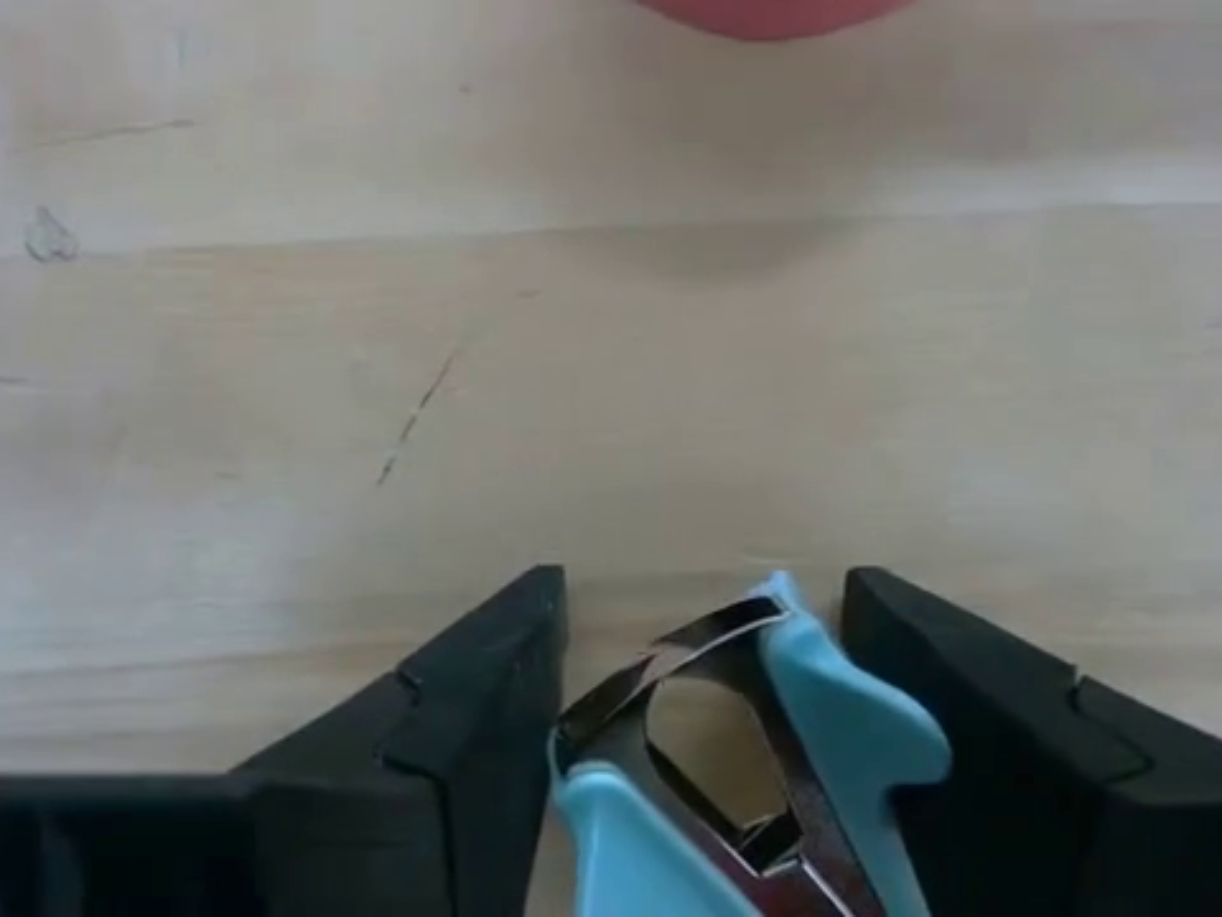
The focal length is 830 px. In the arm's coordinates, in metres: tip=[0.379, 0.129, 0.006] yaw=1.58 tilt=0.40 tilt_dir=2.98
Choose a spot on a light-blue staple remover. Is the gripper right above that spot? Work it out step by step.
Light-blue staple remover: pixel (754, 747)
Going straight down, the gripper lands at: (704, 609)
Gap right in the picture ≈ 0.004 m
Gap up in the picture ≈ -0.015 m
Picture right, in the arm's axes = (cos(yaw), sin(yaw)) = (cos(1.58), sin(1.58)) = (-0.009, 1.000)
Picture up, in the arm's axes = (-sin(yaw), cos(yaw)) = (-1.000, -0.009)
Move = gap right × picture right + gap up × picture up = 0.004 × (-0.009, 1.000) + (-0.015) × (-1.000, -0.009) = (0.015, 0.004) m
Goal = tip + move = (0.379, 0.129) + (0.015, 0.004) = (0.394, 0.133) m
Distance to move = √(0.015² + 0.004²) = 0.016 m
Lined up (within 0.02 m)? 0.016 < 0.02, so yes
